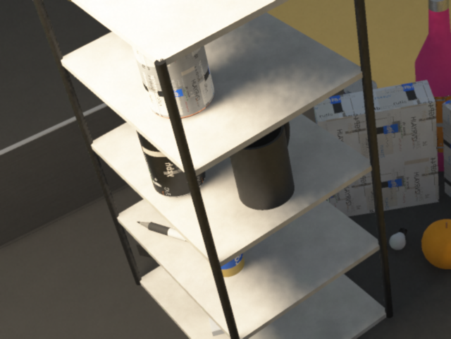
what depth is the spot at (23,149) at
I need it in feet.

Estimated at 4.5 ft.

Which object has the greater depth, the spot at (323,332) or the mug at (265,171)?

The spot at (323,332).

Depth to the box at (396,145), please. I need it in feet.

That's 4.4 ft.

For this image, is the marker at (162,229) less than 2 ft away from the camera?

nope

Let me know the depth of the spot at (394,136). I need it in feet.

4.3 ft.

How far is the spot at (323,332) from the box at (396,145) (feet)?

Around 1.0 ft.

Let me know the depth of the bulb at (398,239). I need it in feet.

4.4 ft, roughly.

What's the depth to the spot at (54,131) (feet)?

Its depth is about 4.5 ft.

